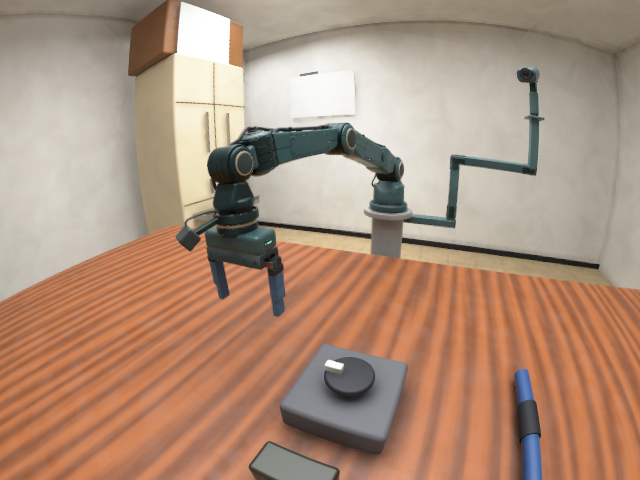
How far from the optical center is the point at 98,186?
1.850 metres

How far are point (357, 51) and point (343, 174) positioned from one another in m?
1.556

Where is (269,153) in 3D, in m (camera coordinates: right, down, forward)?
(-0.077, -0.132, 0.395)

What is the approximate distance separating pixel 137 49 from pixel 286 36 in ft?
6.749

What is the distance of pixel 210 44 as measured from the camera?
5.537ft

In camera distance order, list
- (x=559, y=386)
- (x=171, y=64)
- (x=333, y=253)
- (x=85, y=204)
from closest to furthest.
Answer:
(x=559, y=386) → (x=333, y=253) → (x=171, y=64) → (x=85, y=204)

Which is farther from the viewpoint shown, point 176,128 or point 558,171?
point 558,171

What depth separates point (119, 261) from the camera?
0.828 meters

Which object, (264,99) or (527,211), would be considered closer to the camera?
(527,211)

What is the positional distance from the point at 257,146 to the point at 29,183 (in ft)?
7.782

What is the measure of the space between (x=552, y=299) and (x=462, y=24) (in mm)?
3116

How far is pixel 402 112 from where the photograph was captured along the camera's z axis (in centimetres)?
271.5

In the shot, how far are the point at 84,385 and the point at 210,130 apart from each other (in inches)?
79.98

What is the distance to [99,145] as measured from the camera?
1.775m

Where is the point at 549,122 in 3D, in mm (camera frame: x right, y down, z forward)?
(2495, -1277, 2003)

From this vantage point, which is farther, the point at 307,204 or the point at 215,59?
the point at 307,204

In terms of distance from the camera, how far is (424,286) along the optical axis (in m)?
0.653

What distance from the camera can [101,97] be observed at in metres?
1.653

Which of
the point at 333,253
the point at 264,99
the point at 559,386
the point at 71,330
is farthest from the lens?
the point at 264,99

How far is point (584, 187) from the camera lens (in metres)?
2.000

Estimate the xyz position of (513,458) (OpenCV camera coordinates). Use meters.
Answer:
(0.249, 0.281, 0.203)

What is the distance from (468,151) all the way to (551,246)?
5.040ft

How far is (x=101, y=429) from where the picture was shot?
0.238m
